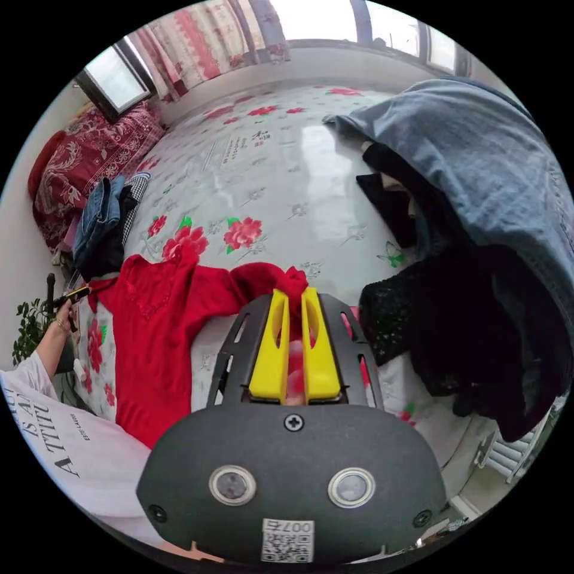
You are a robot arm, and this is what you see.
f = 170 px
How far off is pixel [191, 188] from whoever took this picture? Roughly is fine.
roughly 436 mm
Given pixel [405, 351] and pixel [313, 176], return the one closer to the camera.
pixel [405, 351]
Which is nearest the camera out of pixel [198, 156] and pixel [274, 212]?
pixel [274, 212]
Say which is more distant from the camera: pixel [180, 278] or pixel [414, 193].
pixel [180, 278]
